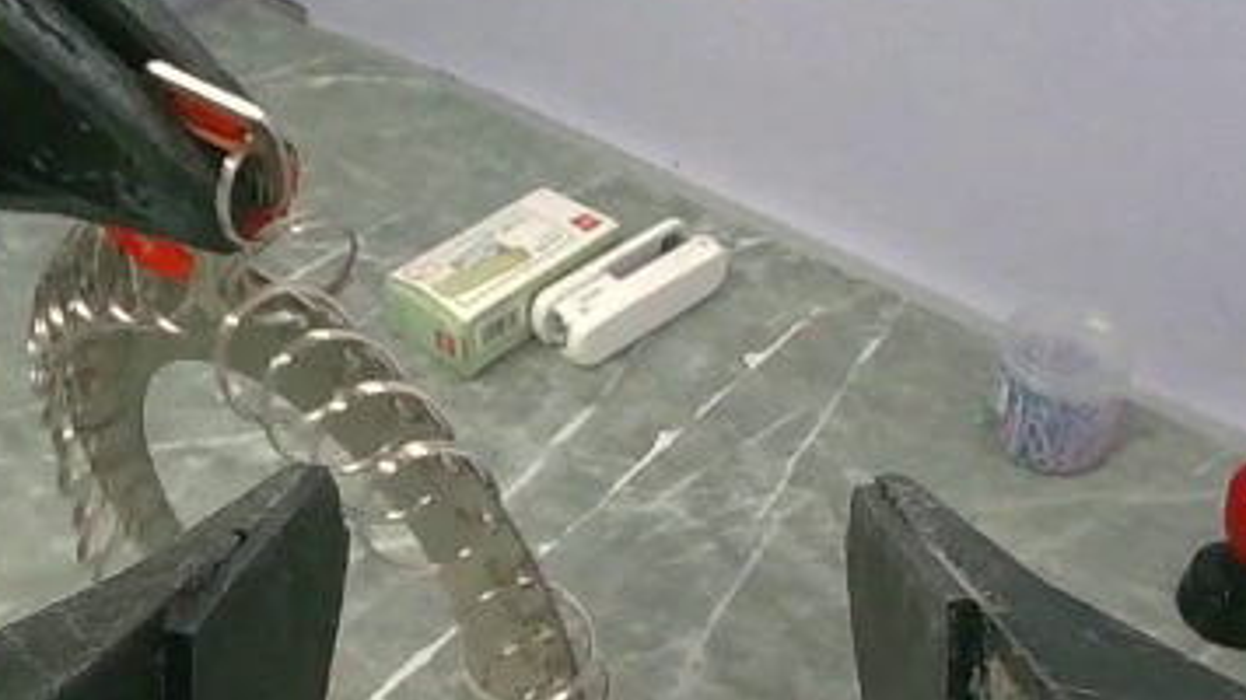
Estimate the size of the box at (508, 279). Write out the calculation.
Physical span ≈ 12.0 cm
Edge pixels: (406, 338), (613, 220)
Span in pixels = √((613 - 406)² + (338 - 220)²) = 238 px
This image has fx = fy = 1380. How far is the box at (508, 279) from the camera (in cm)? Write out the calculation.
Distance from the camera = focal length · physical span / span in pixels = 1380 · 12.0 / 238 = 69.6 cm
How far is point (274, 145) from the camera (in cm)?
19.5
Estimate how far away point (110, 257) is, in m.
0.220
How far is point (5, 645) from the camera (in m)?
0.096
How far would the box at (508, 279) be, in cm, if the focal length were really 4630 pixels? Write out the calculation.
Distance from the camera = focal length · physical span / span in pixels = 4630 · 12.0 / 238 = 233.4 cm
